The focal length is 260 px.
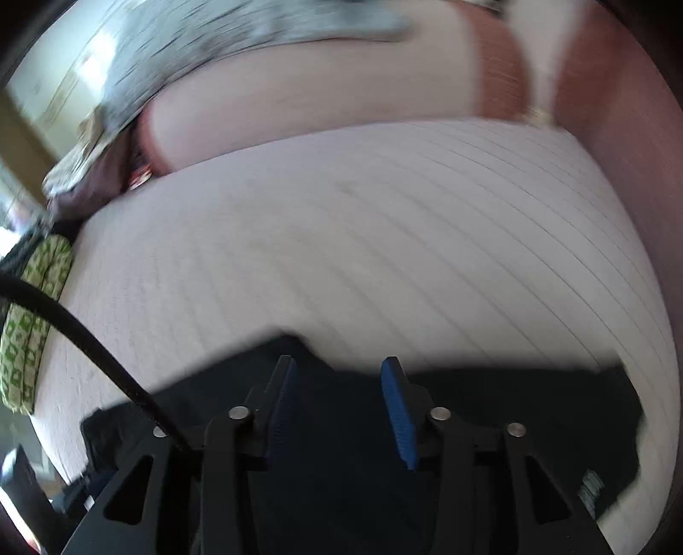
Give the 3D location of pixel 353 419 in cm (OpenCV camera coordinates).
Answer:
(1.0, 8.4, 16.3)

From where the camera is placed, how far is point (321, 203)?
0.952 ft

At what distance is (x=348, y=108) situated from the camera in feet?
1.161

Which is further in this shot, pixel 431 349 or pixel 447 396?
pixel 431 349

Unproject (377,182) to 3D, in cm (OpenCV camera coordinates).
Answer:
(4.5, -12.9, 28.2)

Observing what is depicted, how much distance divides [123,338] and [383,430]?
1.243 feet

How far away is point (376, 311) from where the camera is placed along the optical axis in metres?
0.217

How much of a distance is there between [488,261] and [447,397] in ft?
0.415

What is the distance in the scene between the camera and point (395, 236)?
0.795ft

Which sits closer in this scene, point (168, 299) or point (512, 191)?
point (512, 191)

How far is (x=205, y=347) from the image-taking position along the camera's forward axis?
0.245 meters

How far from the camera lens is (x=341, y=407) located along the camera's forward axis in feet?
0.554

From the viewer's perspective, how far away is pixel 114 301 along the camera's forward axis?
338 millimetres

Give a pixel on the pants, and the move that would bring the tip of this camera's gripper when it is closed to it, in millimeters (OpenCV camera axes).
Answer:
(512, 410), offset (119, 44, 11)

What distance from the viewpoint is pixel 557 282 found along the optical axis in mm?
179

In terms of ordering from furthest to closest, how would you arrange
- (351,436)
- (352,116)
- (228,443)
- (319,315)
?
(352,116)
(319,315)
(351,436)
(228,443)

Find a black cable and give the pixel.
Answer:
(85,337)

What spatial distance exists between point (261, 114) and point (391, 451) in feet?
1.680

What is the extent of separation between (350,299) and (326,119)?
1.105 feet
